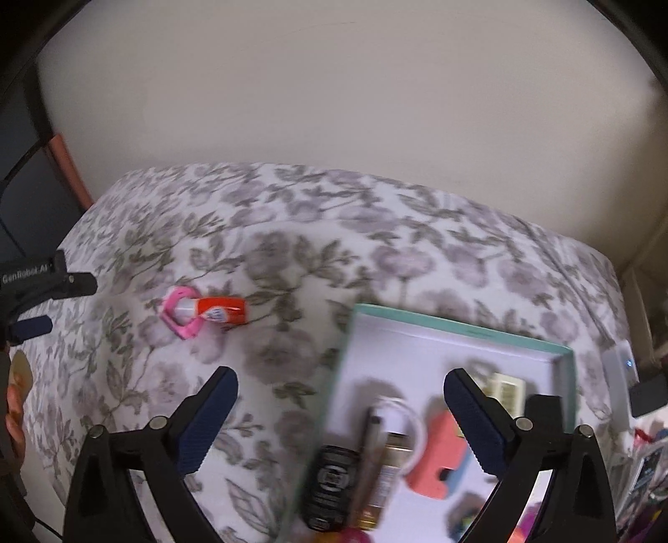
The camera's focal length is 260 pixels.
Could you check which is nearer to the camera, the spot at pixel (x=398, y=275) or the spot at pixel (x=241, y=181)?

The spot at pixel (x=398, y=275), I think.

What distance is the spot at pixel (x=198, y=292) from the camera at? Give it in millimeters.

Looks like 268mm.

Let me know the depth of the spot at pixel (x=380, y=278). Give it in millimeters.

About 267mm from the camera.

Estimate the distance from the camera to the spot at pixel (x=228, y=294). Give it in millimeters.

The camera is 267mm from the spot at pixel (x=228, y=294).

